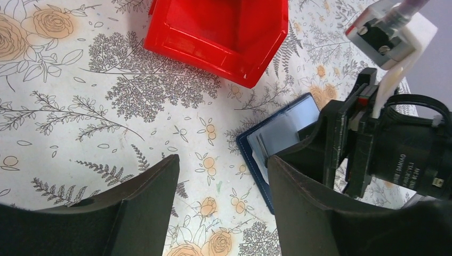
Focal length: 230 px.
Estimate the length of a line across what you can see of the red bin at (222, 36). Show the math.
True span: about 12.7 cm
Edge pixels: (144, 44), (281, 44)
Apparent span = 281 - 144 = 137 px
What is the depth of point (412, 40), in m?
0.14
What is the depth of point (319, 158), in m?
0.20
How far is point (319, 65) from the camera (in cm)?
37.6
